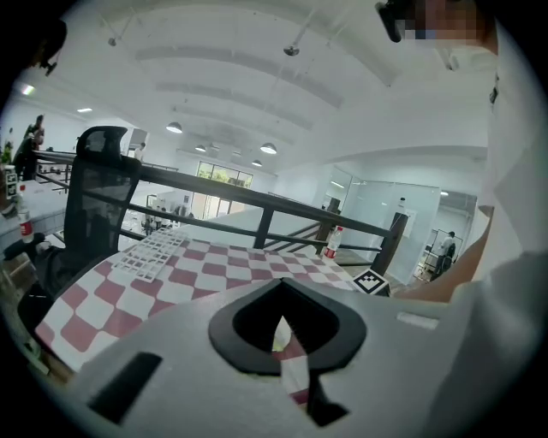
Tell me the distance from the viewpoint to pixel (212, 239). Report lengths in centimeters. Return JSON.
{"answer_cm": 94.5}
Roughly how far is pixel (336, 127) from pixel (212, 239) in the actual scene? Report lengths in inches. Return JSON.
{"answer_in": 146.3}
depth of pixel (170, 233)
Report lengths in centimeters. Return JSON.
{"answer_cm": 53.8}
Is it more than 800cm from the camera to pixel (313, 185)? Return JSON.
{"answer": false}
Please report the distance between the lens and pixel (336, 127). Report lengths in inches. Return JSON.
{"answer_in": 109.5}
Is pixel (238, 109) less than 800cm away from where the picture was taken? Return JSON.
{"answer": true}
